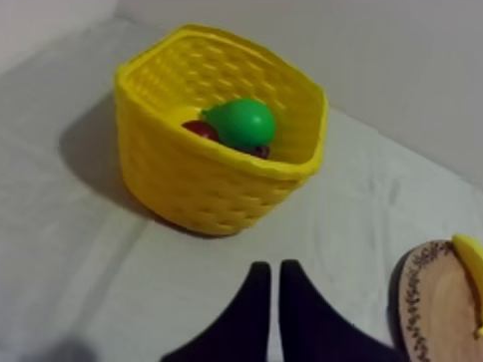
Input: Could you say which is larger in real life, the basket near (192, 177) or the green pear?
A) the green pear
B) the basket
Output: B
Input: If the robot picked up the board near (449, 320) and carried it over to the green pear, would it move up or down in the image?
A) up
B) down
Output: A
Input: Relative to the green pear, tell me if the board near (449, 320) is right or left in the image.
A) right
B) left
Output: A
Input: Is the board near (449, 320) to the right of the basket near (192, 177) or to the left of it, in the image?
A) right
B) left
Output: A
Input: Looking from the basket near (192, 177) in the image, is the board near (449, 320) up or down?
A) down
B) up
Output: A
